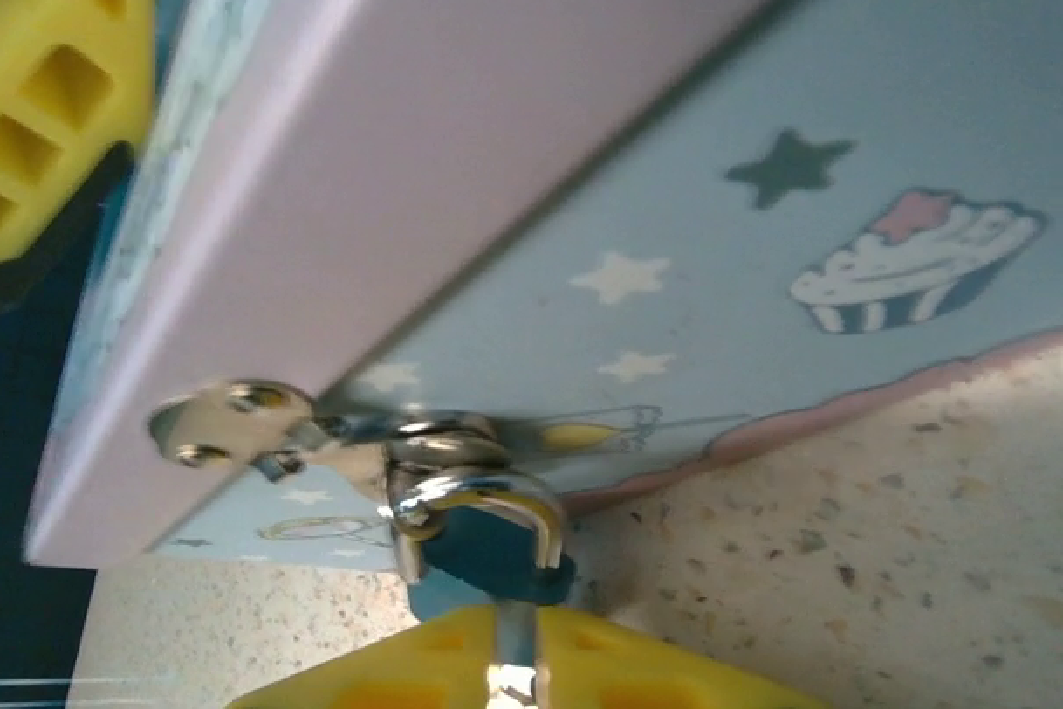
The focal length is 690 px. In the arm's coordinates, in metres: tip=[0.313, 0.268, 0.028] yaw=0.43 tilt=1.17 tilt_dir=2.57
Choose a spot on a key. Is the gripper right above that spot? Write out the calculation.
Key: at (515, 633)
Going straight down, the gripper lands at: (518, 641)
Error right in the image ~ -0.002 m
Error up in the image ~ 0.001 m
Image right, in the arm's axes = (cos(yaw), sin(yaw)) = (cos(0.43), sin(0.43)) = (0.909, 0.417)
Image up, in the arm's axes = (-sin(yaw), cos(yaw)) = (-0.417, 0.909)
Move = error right * image right + error up * image up = -0.002 * (0.909, 0.417) + 0.001 * (-0.417, 0.909) = (-0.002, 0.000) m
Goal = tip + move = (0.313, 0.268) + (-0.002, 0.000) = (0.311, 0.268) m
Distance to move = sqrt((-0.002)**2 + 0.000**2) = 0.002 m
Lined up (within 0.02 m)? 0.002 < 0.02, so yes
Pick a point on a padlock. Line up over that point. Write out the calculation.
Padlock: at (479, 573)
Going straight down, the gripper lands at: (518, 641)
Error right in the image ~ -0.001 m
Error up in the image ~ 0.008 m
Image right, in the arm's axes = (cos(yaw), sin(yaw)) = (cos(0.43), sin(0.43)) = (0.909, 0.417)
Image up, in the arm's axes = (-sin(yaw), cos(yaw)) = (-0.417, 0.909)
Move = error right * image right + error up * image up = -0.001 * (0.909, 0.417) + 0.008 * (-0.417, 0.909) = (-0.004, 0.007) m
Goal = tip + move = (0.313, 0.268) + (-0.004, 0.007) = (0.309, 0.275) m
Distance to move = sqrt((-0.004)**2 + 0.007**2) = 0.008 m
Already lined up (within 0.02 m)? 0.008 < 0.02, so yes
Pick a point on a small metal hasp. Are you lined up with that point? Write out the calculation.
Small metal hasp: at (234, 419)
Going straight down, the gripper lands at: (518, 641)
Error right in the image ~ 0.014 m (measured parallel to the ground, though from here the point appears left of the landing spot)
Error up in the image ~ 0.017 m
Image right, in the arm's axes = (cos(yaw), sin(yaw)) = (cos(0.43), sin(0.43)) = (0.909, 0.417)
Image up, in the arm's axes = (-sin(yaw), cos(yaw)) = (-0.417, 0.909)
Move = error right * image right + error up * image up = 0.014 * (0.909, 0.417) + 0.017 * (-0.417, 0.909) = (0.006, 0.021) m
Goal = tip + move = (0.313, 0.268) + (0.006, 0.021) = (0.319, 0.289) m
Distance to move = sqrt(0.006**2 + 0.021**2) = 0.022 m
Lined up (within 0.02 m)? 0.022 >= 0.02, so no
